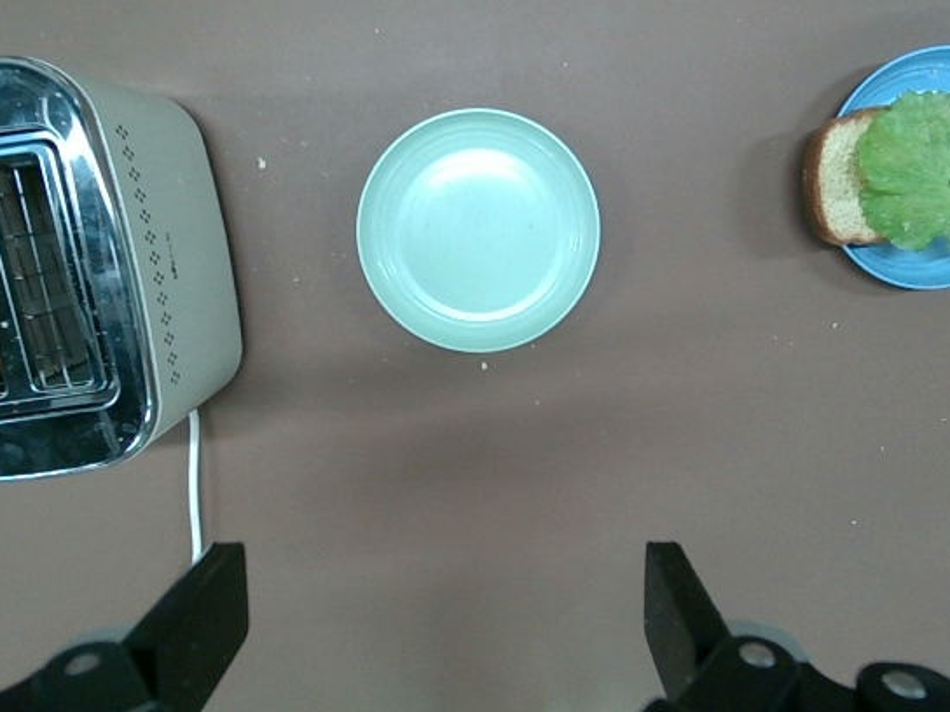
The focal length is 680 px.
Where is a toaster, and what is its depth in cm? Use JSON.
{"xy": [79, 180], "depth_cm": 38.4}
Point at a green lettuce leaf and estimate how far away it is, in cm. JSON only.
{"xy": [917, 201], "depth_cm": 52.9}
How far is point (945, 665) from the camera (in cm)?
65.8
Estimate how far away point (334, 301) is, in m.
0.583
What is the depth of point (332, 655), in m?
0.640
